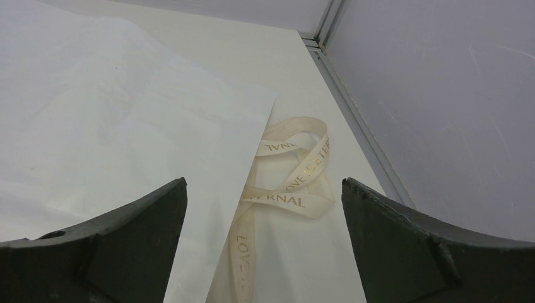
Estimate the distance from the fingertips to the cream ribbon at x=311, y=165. 0.154m
